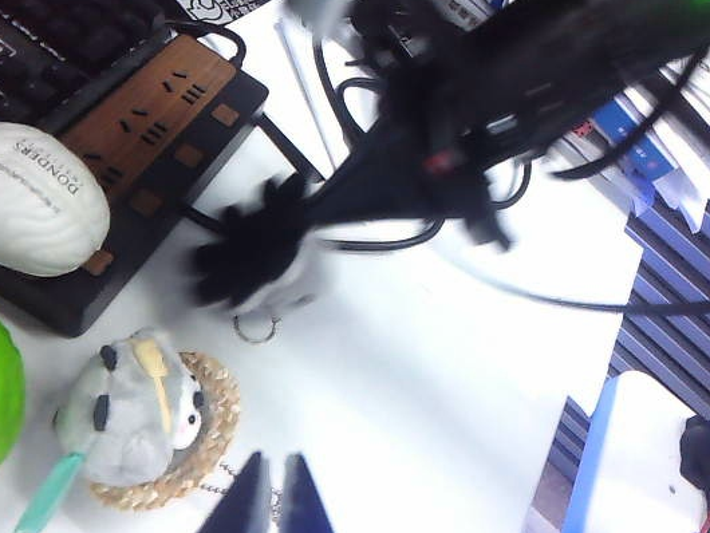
Relative to the camera, the power strip at (154, 143) sits at a depth of 345 mm.
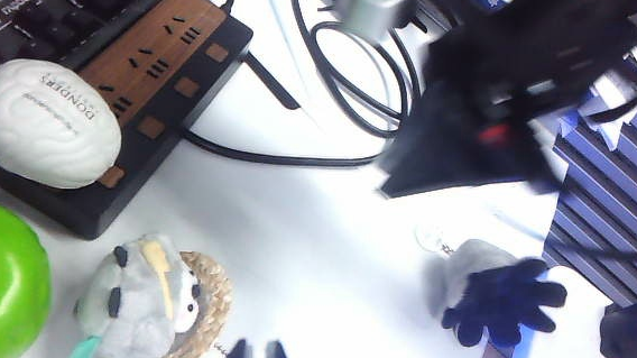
Relative to the camera, the power strip at (168, 65) sits at a depth of 353 mm.
